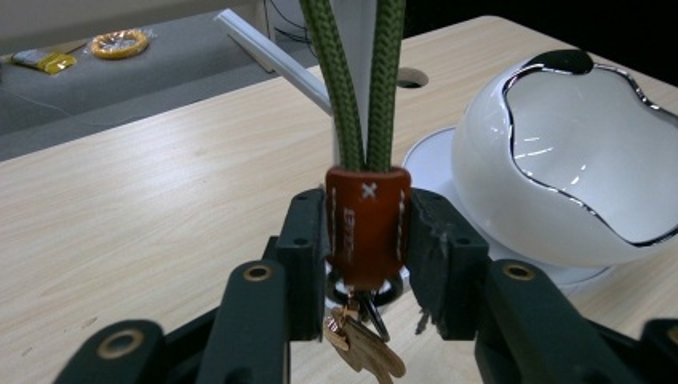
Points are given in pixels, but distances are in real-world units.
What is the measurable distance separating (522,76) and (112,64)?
6.638 ft

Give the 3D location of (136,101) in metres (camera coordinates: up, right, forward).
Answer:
(0.397, -0.885, 1.507)

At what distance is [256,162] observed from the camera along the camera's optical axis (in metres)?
0.32

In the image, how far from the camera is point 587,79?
9.00 inches

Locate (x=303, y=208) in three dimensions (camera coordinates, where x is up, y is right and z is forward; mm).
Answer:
(-4, -10, 91)

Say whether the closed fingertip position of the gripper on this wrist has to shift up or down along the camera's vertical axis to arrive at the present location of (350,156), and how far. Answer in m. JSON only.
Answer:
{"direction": "up", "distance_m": 0.018}

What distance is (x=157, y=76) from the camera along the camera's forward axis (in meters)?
1.65

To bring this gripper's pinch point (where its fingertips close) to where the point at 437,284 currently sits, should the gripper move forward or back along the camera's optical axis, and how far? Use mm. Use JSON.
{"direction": "back", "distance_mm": 35}

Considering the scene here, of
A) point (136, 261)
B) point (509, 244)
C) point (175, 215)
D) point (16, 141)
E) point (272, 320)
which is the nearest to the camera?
point (272, 320)

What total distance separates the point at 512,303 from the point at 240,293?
0.159ft

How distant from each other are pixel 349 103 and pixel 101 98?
5.925 feet

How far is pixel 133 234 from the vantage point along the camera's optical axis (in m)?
0.26

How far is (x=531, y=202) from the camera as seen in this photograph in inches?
7.06

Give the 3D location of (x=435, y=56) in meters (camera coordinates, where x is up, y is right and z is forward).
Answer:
(0.181, 0.129, 0.461)

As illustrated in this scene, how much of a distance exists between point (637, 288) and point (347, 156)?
0.846ft

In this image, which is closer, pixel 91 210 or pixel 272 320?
pixel 272 320

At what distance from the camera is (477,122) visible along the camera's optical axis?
0.21 meters

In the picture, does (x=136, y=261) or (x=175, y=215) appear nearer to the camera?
(x=136, y=261)

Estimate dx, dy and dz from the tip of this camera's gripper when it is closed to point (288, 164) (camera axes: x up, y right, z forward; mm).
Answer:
(33, -55, 202)

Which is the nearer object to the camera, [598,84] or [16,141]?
[598,84]

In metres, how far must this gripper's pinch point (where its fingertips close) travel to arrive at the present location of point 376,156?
0.03

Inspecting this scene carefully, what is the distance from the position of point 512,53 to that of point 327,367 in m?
0.47

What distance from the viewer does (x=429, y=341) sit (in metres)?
0.21

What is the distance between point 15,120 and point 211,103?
1.56 meters

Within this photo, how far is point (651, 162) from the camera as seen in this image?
22.3 centimetres

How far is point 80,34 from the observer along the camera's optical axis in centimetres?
118.2

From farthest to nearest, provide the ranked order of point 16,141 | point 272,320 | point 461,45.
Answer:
point 16,141, point 461,45, point 272,320
